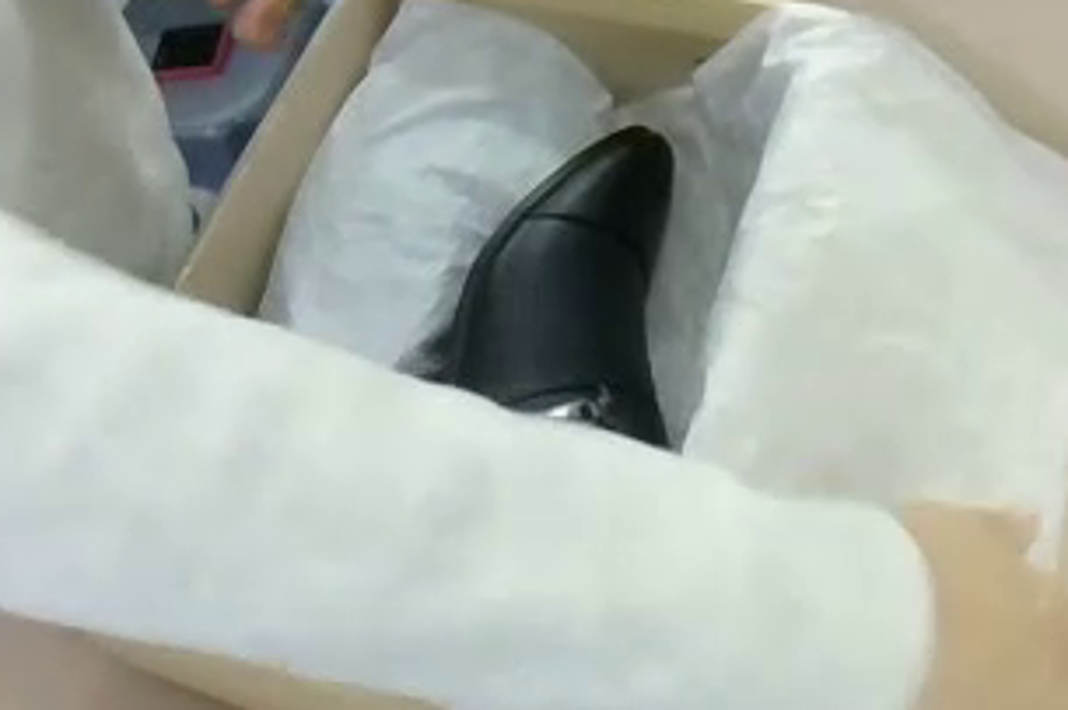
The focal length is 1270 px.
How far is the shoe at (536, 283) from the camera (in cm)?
52.3
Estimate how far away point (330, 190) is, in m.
0.54
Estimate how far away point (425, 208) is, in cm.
51.8
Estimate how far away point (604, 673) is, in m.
0.30
